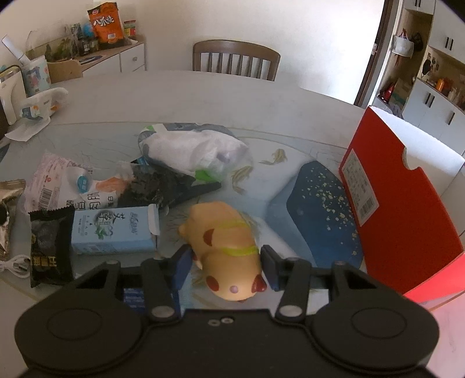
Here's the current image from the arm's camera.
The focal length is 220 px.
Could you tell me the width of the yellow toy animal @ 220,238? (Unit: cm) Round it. 4 centimeters.
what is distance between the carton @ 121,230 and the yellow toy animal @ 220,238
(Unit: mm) 81 millimeters.
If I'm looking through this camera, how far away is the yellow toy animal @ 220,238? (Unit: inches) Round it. 5 inches.
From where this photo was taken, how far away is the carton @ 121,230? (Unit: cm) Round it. 15 centimeters.
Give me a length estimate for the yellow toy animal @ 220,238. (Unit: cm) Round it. 7 centimeters.
